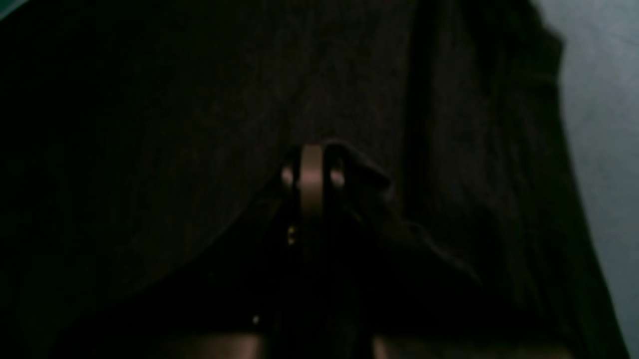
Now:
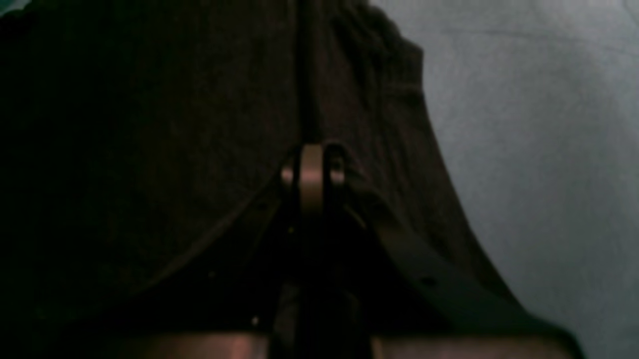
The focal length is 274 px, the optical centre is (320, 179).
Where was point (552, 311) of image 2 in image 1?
out of view
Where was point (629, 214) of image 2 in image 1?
out of view
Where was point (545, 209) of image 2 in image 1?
out of view
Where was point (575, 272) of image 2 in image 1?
out of view
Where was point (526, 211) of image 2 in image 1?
out of view
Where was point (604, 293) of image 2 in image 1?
out of view
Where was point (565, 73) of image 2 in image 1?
out of view
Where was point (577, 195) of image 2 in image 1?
out of view
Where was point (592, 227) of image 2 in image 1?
out of view
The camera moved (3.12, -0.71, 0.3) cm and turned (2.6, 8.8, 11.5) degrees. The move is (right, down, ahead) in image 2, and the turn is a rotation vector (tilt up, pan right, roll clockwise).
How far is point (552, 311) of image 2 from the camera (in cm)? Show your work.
Match in image 1: out of view, so can't triangulate
Depth ≈ 12.0 cm
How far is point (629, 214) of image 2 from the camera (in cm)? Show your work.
Match in image 1: out of view, so can't triangulate
Depth ≈ 12.8 cm
